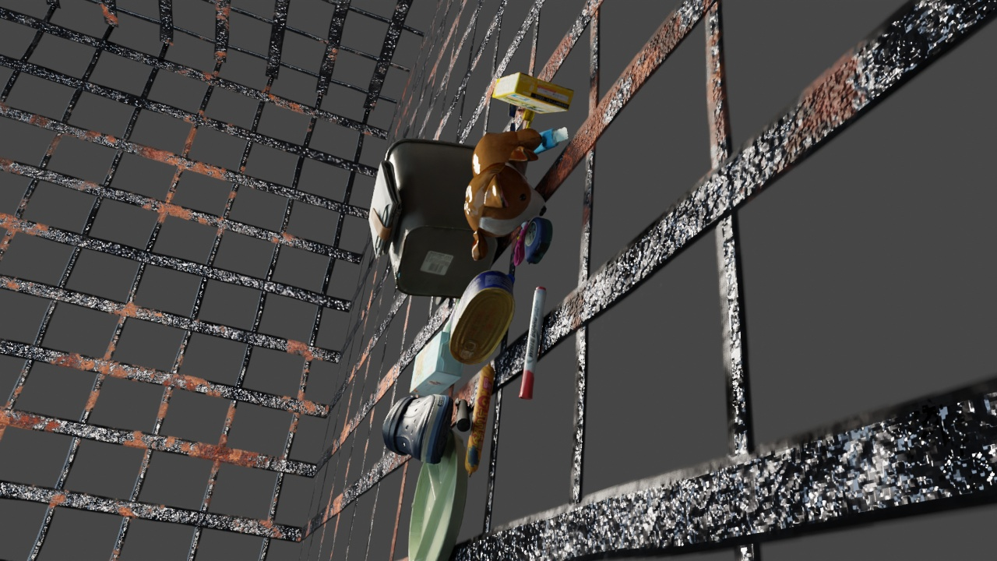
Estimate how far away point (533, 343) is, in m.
0.89
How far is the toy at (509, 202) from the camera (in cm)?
102.1
